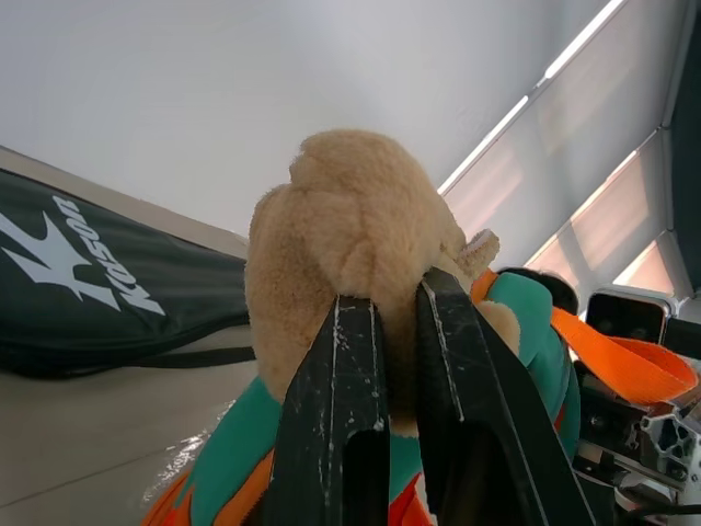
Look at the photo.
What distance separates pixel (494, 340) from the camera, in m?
0.069 meters

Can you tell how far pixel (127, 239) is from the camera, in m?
0.472 meters

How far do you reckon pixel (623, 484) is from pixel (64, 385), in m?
0.345 meters

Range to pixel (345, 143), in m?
0.099 meters

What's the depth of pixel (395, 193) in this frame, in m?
0.093 meters

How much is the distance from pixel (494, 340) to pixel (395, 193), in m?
0.039 meters

